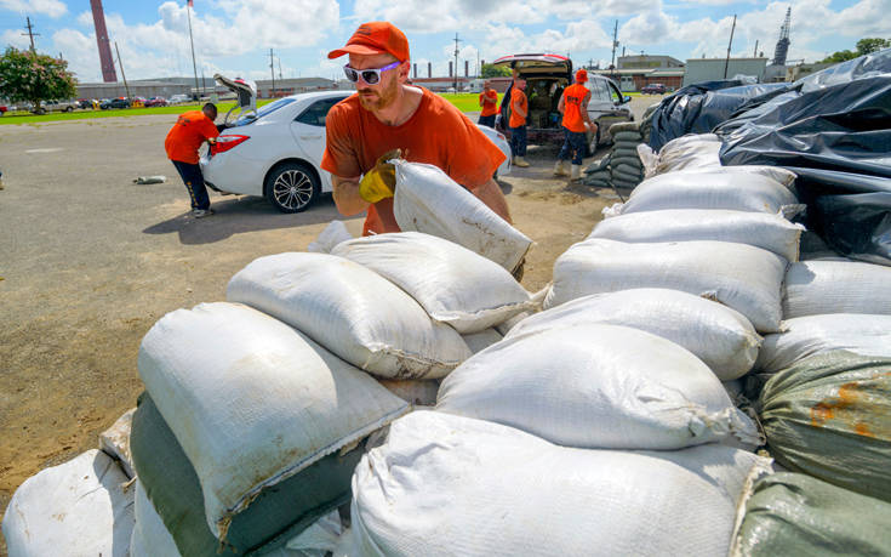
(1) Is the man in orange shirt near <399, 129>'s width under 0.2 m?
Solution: nope
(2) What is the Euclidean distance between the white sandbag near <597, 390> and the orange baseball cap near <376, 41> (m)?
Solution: 1.11
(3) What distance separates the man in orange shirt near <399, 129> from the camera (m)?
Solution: 1.67
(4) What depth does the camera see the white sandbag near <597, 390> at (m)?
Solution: 0.92
